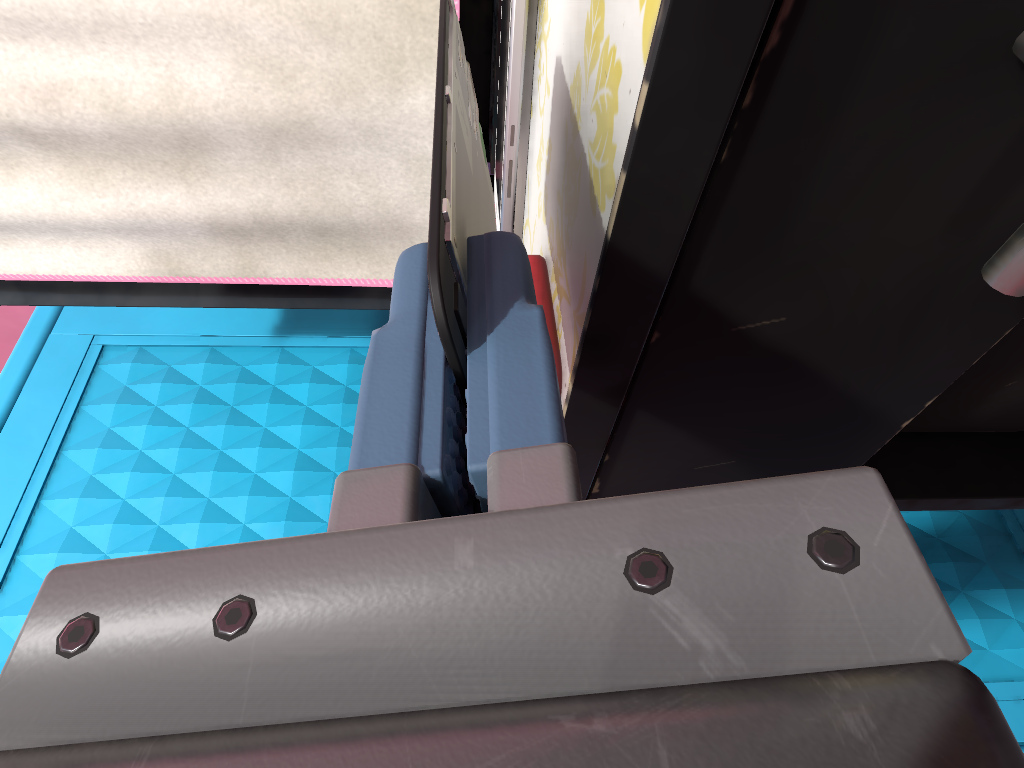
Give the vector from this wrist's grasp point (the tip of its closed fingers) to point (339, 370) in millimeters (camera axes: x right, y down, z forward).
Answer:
(-219, -2, 689)

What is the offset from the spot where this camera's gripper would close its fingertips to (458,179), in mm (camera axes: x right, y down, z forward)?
(-3, -23, -12)

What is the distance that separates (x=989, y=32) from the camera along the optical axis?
111 millimetres

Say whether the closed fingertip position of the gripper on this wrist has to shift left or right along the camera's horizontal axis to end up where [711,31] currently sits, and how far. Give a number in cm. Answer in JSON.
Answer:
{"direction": "right", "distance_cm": 4.0}

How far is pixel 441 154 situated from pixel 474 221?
0.089 feet

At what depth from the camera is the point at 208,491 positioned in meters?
0.710

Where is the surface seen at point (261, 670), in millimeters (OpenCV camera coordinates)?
(-25, 28, 61)

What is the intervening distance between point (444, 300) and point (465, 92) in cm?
9.7

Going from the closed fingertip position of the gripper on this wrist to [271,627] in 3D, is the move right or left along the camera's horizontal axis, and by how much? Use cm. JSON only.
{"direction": "left", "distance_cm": 1.8}

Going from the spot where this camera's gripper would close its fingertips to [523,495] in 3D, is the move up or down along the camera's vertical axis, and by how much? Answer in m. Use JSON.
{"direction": "down", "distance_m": 0.029}

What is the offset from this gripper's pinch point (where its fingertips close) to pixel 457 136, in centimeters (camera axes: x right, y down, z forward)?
(-0.4, -3.5, -0.3)

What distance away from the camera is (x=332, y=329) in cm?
85.4

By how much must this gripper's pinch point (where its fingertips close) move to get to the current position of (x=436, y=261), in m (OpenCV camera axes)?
(-0.004, -0.002, -0.040)

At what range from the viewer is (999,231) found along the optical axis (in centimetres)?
15.0

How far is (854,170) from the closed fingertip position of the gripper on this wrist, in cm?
8.6

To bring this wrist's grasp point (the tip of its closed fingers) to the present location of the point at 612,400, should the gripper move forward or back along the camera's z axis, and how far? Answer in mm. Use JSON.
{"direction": "forward", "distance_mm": 64}

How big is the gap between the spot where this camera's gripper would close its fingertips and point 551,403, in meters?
0.049

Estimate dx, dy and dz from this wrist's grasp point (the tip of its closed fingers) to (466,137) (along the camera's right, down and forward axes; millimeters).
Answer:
(-4, -43, 16)

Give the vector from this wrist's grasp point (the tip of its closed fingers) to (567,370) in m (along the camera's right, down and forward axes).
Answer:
(0.024, 0.011, 0.061)

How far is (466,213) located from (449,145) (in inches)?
0.51
